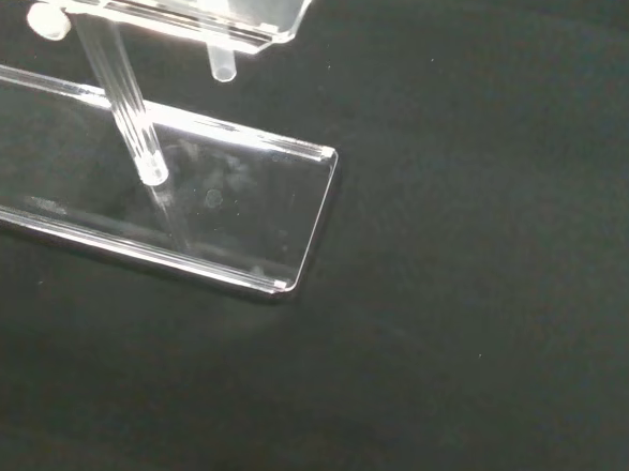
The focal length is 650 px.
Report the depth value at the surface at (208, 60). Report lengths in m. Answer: 0.433 m
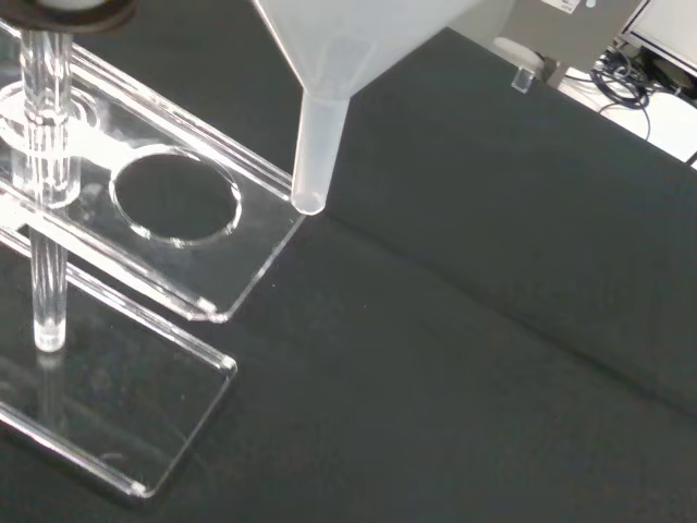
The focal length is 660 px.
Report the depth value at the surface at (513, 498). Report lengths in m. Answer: 0.443 m
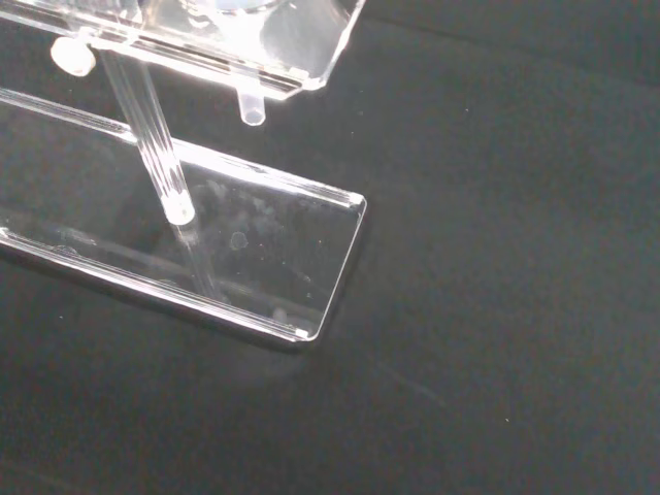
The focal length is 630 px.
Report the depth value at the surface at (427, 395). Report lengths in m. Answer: 0.324 m
